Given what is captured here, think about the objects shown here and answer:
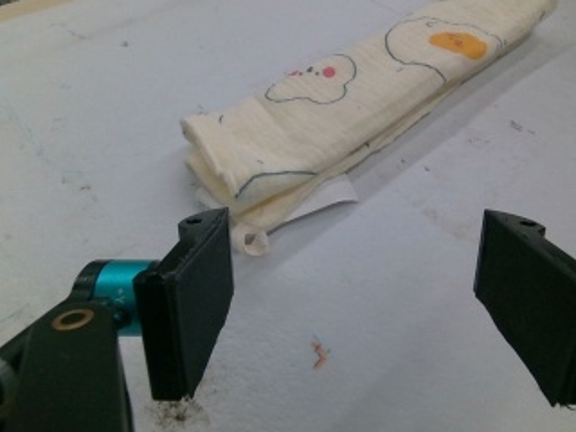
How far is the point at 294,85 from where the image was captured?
22.9 cm

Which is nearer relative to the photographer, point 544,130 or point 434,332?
point 434,332

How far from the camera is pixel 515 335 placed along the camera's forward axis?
80 millimetres

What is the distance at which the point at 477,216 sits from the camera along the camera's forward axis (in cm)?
19.7

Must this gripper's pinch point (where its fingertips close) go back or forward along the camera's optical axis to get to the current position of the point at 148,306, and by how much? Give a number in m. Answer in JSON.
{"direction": "back", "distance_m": 0.039}

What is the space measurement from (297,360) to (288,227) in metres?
0.066

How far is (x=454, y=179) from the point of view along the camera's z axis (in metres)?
0.213

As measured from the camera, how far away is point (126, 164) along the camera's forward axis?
0.745 ft

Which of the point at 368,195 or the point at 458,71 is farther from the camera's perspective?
the point at 458,71

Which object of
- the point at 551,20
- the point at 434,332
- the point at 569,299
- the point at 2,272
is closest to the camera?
the point at 569,299

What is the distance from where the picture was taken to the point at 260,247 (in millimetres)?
181

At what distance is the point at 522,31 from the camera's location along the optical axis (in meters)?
0.264

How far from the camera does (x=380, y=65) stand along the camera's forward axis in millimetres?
231

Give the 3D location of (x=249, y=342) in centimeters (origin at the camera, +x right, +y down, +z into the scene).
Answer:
(-1.6, 5.3, 16.3)

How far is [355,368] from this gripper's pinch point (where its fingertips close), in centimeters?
6.9

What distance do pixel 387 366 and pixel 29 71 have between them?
0.303 meters

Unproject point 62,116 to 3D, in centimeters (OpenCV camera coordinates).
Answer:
(-14.1, -6.3, 25.5)

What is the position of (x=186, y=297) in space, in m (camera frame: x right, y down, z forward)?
(-0.019, 0.016, 0.076)

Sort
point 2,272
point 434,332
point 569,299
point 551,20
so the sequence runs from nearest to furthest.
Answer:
1. point 569,299
2. point 434,332
3. point 2,272
4. point 551,20

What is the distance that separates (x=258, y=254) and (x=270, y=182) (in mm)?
35

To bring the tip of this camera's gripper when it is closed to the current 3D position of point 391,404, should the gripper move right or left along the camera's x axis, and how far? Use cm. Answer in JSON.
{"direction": "right", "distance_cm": 2.2}

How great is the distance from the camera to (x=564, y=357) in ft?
0.212

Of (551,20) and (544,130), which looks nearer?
(544,130)

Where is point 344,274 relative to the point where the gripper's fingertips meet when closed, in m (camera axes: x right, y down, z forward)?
(0.008, 0.020, 0.068)

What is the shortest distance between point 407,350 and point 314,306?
0.043 meters

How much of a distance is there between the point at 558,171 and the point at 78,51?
337 millimetres

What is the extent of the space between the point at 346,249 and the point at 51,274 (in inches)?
5.40
